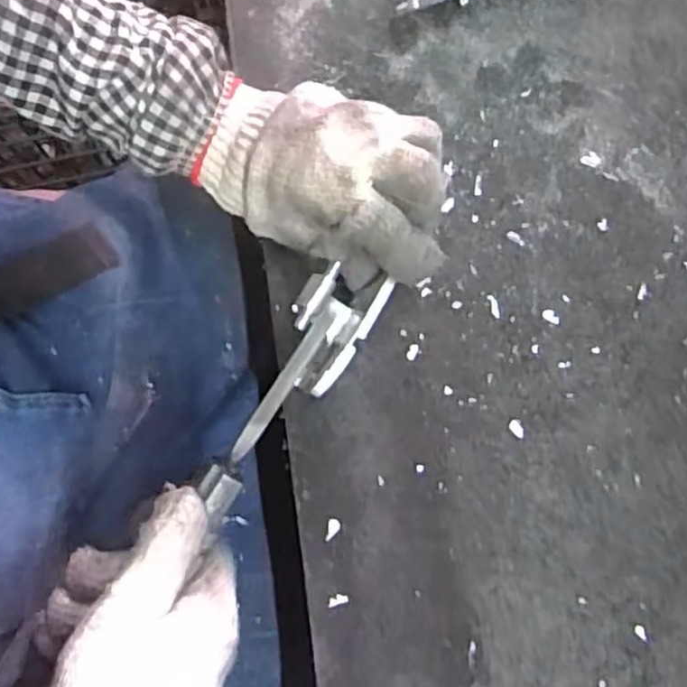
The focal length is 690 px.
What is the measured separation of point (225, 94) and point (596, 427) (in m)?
0.272

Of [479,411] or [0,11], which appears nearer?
[0,11]

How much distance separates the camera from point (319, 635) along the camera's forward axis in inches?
14.66

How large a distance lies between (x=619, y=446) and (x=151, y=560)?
0.249 meters

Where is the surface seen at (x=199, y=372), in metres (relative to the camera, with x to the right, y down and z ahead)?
(-0.099, 0.017, 0.469)

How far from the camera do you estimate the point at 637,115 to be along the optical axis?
1.396ft

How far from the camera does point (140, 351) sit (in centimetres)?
46.5

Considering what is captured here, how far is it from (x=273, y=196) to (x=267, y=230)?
0.094 ft

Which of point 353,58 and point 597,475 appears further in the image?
point 353,58

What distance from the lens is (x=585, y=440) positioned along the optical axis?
1.280ft

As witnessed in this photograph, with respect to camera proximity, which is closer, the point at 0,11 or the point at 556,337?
the point at 0,11

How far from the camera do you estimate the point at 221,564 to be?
376 millimetres

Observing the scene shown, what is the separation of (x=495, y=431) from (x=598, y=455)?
55 mm

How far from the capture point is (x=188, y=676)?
0.347 meters

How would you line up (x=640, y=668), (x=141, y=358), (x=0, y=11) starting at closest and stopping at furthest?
(x=0, y=11)
(x=640, y=668)
(x=141, y=358)

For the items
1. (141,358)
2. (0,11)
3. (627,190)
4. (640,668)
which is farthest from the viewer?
(141,358)

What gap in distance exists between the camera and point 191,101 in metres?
0.342

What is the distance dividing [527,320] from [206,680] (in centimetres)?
24.8

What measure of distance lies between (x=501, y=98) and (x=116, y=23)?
0.783 feet

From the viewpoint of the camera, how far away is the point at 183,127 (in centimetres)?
34.5

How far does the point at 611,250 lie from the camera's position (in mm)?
409

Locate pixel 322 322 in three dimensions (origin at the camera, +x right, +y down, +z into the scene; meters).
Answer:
(-0.012, -0.014, 0.382)

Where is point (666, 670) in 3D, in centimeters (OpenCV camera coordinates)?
(15.5, 15.4, 36.8)
